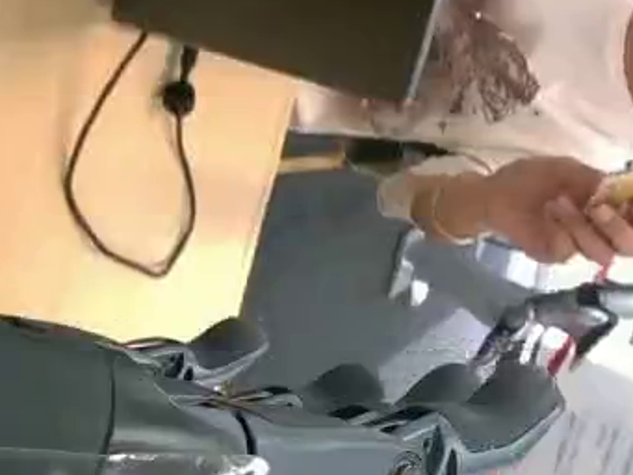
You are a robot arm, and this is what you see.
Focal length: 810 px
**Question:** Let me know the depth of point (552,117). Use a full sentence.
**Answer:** Point (552,117) has a depth from the camera of 970 mm.

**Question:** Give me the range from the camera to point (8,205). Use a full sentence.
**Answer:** Point (8,205) lies at roughly 480 mm from the camera.

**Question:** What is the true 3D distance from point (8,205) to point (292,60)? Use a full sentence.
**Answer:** The direct distance between point (8,205) and point (292,60) works out to 207 mm.

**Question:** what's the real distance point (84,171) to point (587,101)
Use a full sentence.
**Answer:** Measured point to point, point (84,171) and point (587,101) are 654 mm apart.

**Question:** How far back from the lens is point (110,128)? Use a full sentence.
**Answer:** Looking through the camera, point (110,128) is about 537 mm away.

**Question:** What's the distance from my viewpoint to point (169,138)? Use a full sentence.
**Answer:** Measured from the camera, point (169,138) is 600 mm away.

